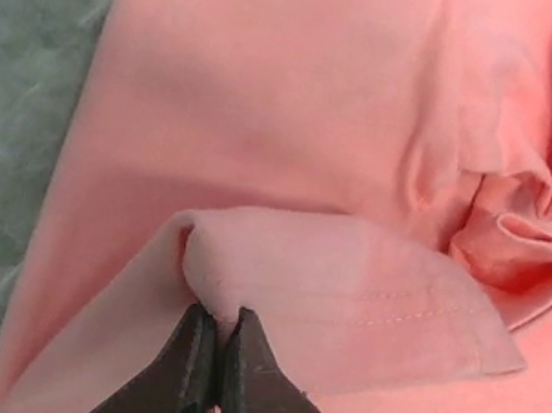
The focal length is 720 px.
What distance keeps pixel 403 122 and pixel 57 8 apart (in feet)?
0.333

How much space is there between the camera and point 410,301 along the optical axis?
183 mm

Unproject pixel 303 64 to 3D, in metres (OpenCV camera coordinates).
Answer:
(0.007, -0.038, 0.192)

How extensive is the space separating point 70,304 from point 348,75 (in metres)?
0.097

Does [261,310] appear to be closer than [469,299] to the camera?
Yes

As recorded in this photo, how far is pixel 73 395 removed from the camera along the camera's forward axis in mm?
177

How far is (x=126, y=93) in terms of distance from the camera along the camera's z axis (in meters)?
0.175

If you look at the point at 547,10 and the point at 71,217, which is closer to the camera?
the point at 71,217

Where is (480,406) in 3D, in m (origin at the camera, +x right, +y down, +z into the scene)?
(0.070, 0.068, 0.242)

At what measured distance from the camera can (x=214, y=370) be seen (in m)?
0.112

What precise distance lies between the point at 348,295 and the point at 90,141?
0.241 ft

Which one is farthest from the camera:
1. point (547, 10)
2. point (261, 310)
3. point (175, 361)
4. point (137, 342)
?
point (547, 10)

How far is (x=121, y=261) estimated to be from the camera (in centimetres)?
18.6

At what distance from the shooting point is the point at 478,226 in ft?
0.759

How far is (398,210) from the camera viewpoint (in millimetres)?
221

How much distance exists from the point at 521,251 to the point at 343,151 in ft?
0.227

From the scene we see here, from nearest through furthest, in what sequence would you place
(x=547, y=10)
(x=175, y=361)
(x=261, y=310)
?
(x=175, y=361) → (x=261, y=310) → (x=547, y=10)

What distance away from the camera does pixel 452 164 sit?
0.218 m

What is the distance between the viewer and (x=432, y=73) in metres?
0.209

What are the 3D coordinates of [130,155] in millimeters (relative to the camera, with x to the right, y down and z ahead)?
(-37, -13, 179)

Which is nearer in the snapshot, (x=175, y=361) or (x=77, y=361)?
(x=175, y=361)

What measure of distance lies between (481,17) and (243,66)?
76 millimetres

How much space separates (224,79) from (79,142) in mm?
40
